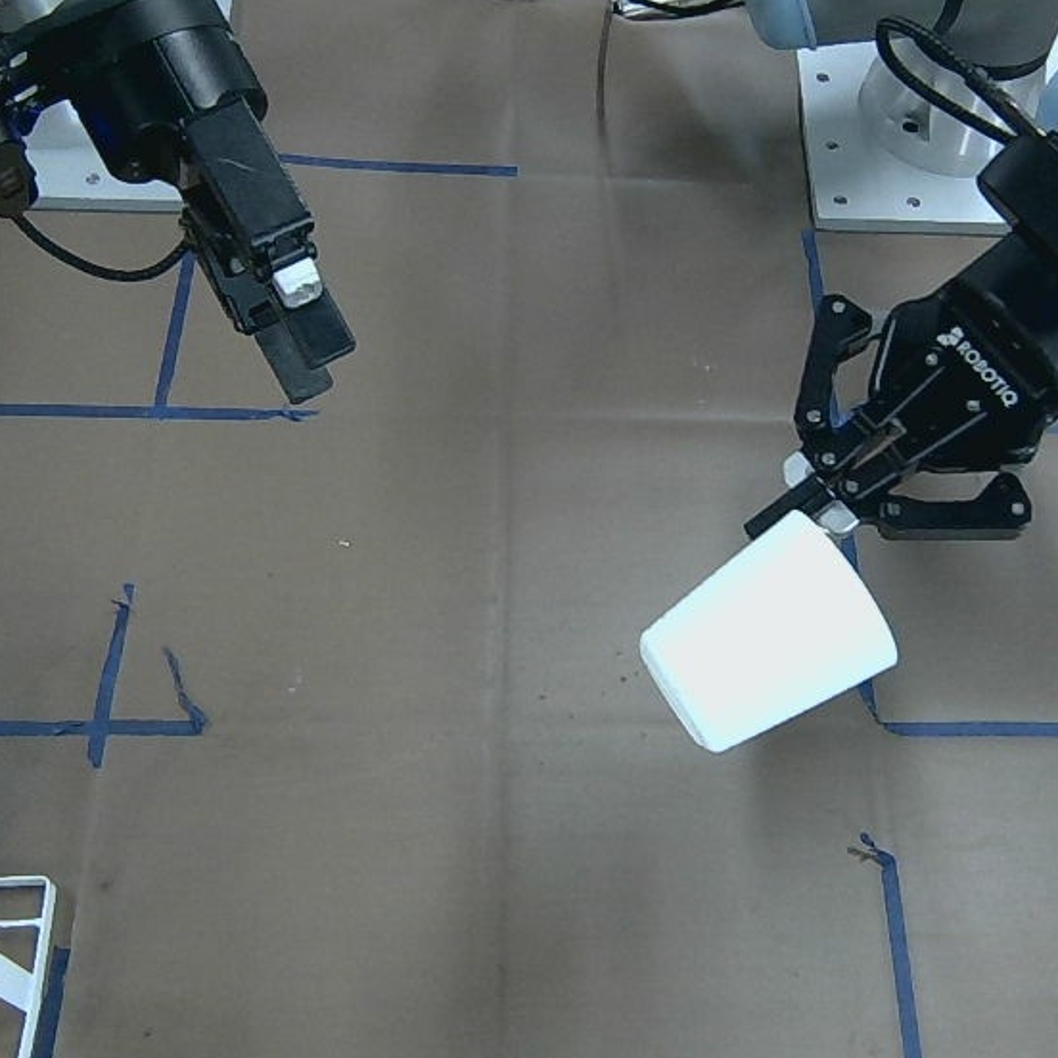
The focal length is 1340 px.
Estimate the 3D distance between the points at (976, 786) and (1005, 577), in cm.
15.9
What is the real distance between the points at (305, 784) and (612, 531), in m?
0.266
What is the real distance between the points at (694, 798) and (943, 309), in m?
0.396
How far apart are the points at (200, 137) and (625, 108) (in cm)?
67.1
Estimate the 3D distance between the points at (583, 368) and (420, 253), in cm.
16.5
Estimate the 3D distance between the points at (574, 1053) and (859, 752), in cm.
25.8
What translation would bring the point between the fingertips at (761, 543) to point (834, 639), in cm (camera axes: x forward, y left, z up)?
-2.9, -2.5, -3.7
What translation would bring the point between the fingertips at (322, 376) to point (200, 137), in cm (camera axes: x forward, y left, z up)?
-7.5, 3.1, 8.3
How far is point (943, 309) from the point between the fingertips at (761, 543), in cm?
12.1
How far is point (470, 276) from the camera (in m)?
1.034
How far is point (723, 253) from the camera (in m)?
1.055
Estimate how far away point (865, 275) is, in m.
1.052
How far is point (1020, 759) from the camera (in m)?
0.862
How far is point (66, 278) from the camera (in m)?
1.013
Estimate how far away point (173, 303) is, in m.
1.010
